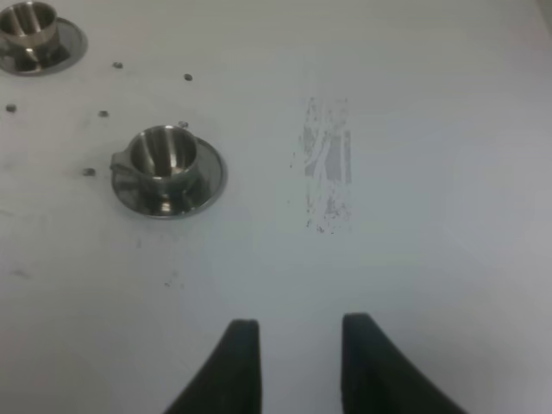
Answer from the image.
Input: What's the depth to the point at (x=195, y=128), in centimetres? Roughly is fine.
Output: The depth is 50 centimetres.
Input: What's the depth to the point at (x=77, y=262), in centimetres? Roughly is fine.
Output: The depth is 41 centimetres.
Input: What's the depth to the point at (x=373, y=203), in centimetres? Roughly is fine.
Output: The depth is 46 centimetres.
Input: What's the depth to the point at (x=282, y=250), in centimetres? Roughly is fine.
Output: The depth is 42 centimetres.
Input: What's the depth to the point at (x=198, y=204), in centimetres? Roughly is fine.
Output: The depth is 44 centimetres.
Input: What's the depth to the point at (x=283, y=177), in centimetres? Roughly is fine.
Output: The depth is 47 centimetres.
